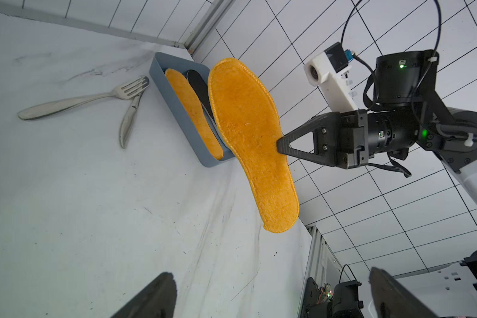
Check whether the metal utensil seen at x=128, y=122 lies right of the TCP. No
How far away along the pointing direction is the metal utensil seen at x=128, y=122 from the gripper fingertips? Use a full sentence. Along the tool axis, the metal utensil seen at x=128, y=122 sits beyond the tool tip by 28.7 cm.
